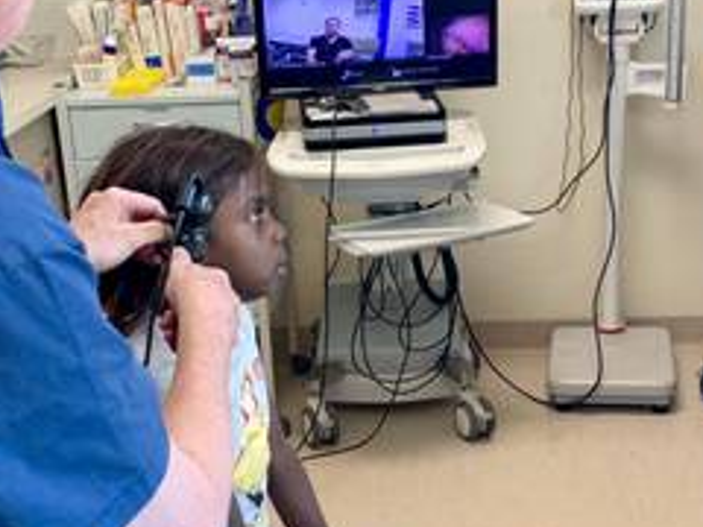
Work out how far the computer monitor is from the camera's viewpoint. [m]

4.35 m.

